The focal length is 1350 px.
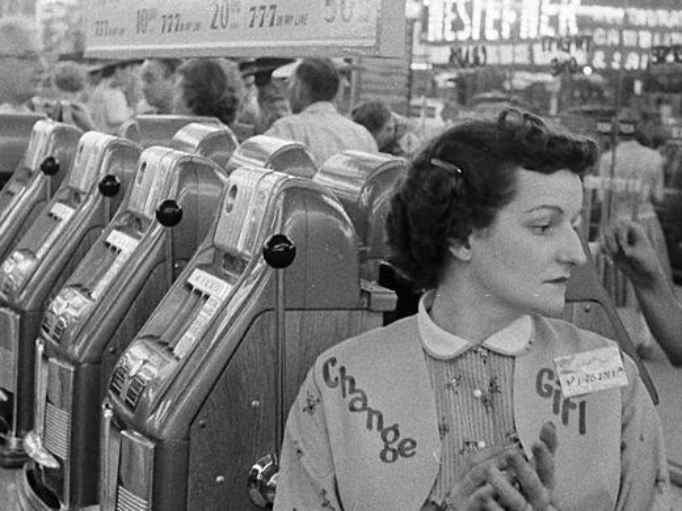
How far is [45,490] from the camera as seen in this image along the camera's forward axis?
9.71 feet

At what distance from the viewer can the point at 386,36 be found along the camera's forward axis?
2848 millimetres

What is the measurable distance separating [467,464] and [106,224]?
1.84m

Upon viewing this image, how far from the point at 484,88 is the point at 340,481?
6803 mm

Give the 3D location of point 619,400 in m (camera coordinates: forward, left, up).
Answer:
(1.79, -0.37, -0.19)

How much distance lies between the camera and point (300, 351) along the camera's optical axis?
7.32 ft

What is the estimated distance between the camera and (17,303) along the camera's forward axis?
3.29m

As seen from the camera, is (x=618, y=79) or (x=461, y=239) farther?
(x=618, y=79)

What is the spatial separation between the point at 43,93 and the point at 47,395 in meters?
8.46

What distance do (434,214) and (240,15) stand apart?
84.7 inches

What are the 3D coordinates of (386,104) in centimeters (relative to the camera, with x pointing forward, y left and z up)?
(795, -27, 89)

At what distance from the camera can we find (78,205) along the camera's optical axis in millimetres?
3666

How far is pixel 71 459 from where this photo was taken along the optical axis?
273 cm

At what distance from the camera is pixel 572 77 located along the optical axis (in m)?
7.72

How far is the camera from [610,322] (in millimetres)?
2519

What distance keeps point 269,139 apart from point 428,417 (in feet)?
4.67

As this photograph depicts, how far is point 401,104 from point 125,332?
6.60 metres

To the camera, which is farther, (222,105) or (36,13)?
(36,13)

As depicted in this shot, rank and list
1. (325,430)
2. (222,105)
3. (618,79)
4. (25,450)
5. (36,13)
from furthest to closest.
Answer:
(36,13) > (618,79) > (222,105) > (25,450) > (325,430)

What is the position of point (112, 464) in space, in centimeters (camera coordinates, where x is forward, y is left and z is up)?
(230, 38, -35)

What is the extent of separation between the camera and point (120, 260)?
2859mm

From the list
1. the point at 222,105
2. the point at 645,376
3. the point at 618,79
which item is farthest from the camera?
the point at 618,79
